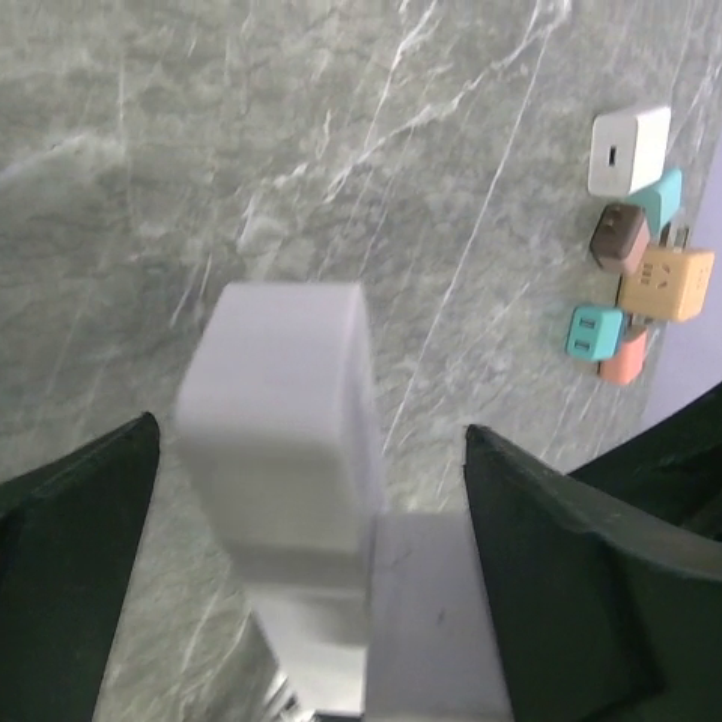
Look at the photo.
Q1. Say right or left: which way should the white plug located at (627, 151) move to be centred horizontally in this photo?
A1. Left.

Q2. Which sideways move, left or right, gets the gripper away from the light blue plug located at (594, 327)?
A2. Left.

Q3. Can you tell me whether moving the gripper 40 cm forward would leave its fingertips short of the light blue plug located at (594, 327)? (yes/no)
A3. No.

